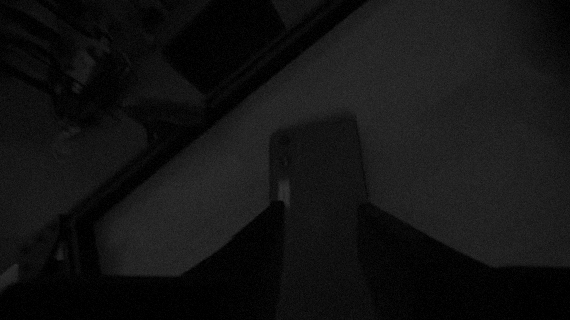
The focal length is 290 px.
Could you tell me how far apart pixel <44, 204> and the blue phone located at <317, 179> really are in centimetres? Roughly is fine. roughly 233 cm
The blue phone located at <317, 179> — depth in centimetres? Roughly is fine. About 23 cm from the camera.
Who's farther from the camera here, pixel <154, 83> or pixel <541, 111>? That's pixel <154, 83>.
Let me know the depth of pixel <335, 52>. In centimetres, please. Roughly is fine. That's 28 cm.
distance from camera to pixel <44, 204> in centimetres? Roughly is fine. 188 cm or so.
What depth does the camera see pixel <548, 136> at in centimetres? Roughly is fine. Roughly 19 cm from the viewpoint.
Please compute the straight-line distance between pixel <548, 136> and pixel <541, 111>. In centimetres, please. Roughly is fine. Straight line: 2 cm.
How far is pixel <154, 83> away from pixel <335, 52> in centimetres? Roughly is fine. The distance is about 191 cm.
